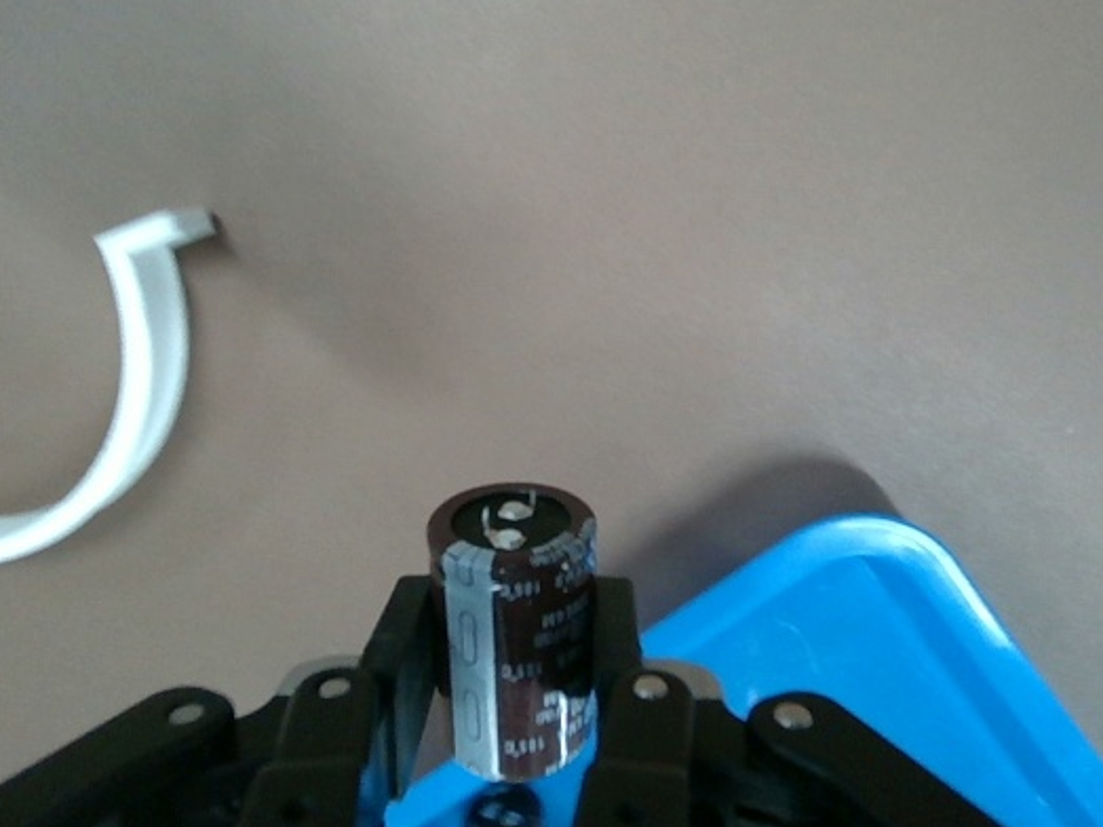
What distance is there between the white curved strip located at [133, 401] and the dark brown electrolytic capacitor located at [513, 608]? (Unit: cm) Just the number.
18.1
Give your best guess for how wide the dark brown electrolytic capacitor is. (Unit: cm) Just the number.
2.5
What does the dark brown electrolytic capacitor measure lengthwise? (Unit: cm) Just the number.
5.1
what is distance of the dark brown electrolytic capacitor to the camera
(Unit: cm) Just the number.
13.3
